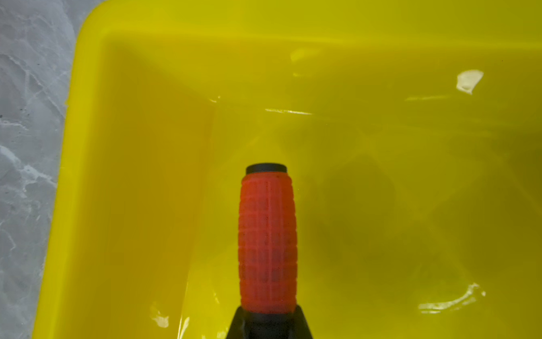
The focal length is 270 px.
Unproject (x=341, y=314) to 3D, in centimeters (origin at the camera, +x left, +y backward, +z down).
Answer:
(-3.2, -12.4, 6.1)

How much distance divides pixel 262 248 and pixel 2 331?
9.15 inches

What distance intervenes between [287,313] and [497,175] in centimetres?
9.9

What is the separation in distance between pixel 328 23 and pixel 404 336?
12.0 centimetres

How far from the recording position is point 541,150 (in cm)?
10.5

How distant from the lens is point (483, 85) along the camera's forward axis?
0.07 metres

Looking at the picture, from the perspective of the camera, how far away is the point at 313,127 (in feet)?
0.43

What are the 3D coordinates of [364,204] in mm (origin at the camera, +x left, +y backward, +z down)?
(-42, -123, 15)

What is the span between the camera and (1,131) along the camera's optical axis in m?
0.20

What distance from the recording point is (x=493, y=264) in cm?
10.9

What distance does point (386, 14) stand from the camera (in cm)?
5.7

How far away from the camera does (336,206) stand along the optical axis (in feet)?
0.41

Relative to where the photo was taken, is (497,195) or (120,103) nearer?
(120,103)

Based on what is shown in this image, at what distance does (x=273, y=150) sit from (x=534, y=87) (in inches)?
3.73

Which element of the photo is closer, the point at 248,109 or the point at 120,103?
the point at 120,103

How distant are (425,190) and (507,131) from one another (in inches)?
1.41

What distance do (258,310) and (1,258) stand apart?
225 millimetres

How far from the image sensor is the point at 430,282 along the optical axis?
0.376ft

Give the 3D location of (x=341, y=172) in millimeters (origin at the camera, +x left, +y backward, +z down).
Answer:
(-32, -126, 1)

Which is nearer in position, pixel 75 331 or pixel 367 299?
pixel 75 331

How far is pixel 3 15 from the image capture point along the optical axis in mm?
209
